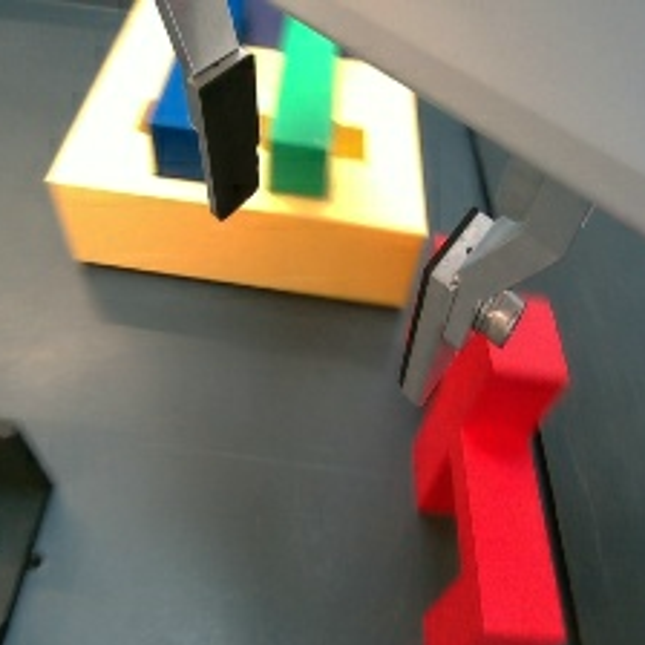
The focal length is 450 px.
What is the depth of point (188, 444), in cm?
25.8
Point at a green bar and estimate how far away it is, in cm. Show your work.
Location: (303, 122)
Opposite edges: (277, 104), (328, 110)
Size in the image = sqrt((328 - 277)^2 + (110 - 104)^2) = 51 px
Physical size: about 3.1 cm
Distance from the camera = focal length * physical size / size in the image = 450 * 3.1 / 51 = 27.4 cm
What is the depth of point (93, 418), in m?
0.261
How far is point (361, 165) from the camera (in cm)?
29.6
